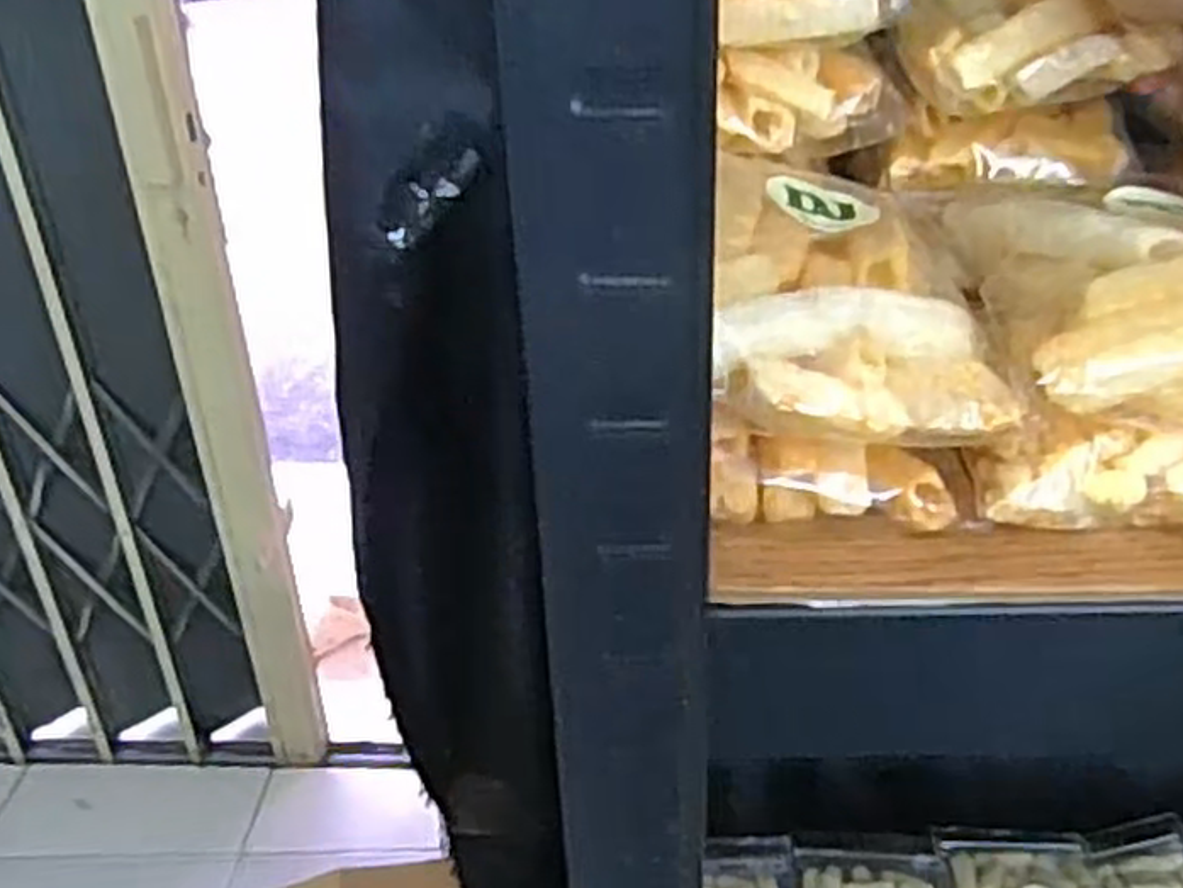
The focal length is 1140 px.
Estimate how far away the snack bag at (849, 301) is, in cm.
26.2
